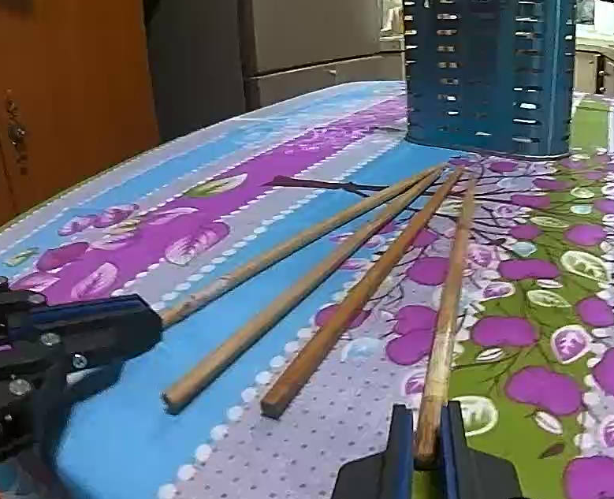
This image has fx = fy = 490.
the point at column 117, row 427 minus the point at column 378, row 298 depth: -0.045 metres
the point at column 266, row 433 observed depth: 0.137 metres
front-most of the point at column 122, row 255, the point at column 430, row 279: the point at column 430, row 279
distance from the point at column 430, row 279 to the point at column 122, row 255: 0.186 metres
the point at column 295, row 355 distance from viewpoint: 0.162 metres
